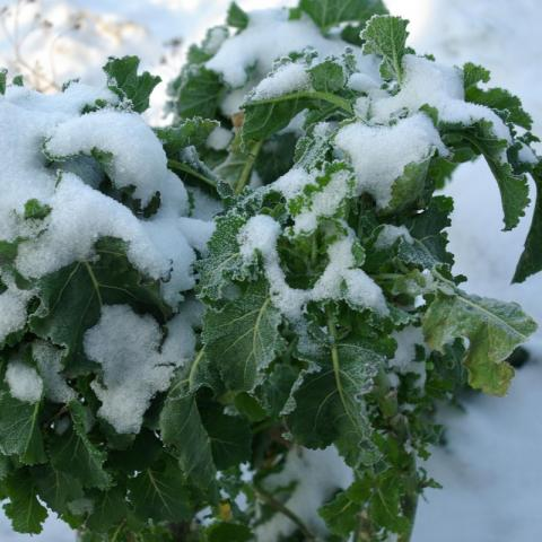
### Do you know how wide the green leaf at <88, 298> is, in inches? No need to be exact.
4 in

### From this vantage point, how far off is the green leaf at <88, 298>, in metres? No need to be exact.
1.04 m

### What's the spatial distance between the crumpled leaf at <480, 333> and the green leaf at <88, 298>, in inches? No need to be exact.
12 in

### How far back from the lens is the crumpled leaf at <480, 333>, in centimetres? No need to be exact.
98 cm

